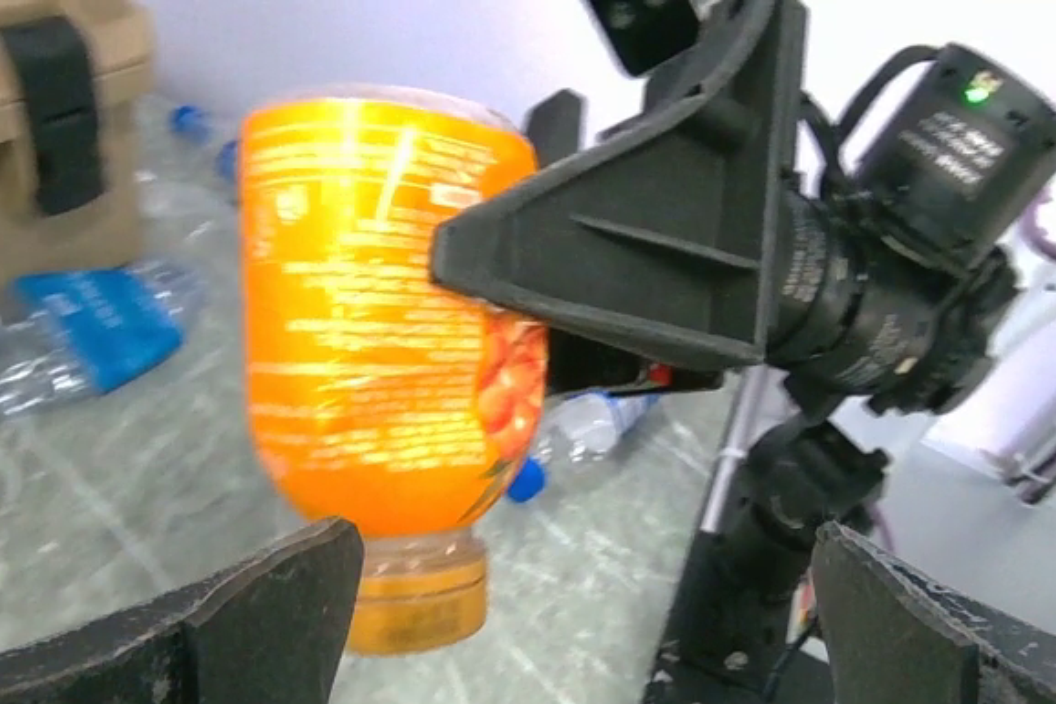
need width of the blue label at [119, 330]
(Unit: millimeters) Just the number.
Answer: 81
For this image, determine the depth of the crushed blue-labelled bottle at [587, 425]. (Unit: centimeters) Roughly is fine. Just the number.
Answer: 60
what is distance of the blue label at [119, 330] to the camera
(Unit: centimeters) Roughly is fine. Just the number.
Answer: 52
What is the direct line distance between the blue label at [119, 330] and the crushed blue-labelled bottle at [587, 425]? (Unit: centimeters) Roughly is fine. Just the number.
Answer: 32
